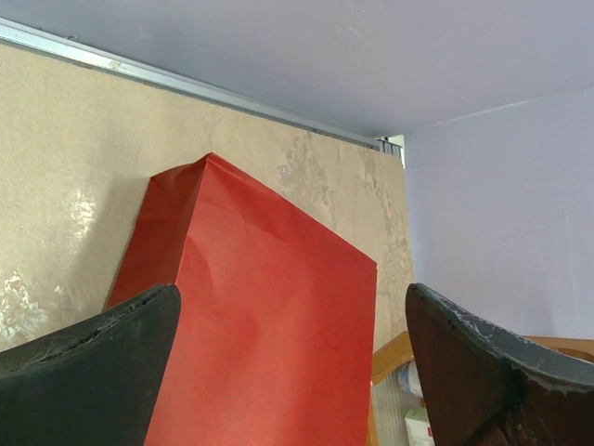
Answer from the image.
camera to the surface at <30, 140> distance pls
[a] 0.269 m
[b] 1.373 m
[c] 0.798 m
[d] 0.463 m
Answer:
a
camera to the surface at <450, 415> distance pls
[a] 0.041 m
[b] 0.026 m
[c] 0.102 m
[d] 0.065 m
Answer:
c
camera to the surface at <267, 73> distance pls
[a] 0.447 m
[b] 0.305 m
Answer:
a
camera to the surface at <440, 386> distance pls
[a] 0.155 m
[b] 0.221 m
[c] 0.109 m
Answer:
c
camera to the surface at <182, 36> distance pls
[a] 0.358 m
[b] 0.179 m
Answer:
a
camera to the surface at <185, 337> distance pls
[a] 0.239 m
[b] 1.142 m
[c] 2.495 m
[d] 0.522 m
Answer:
a
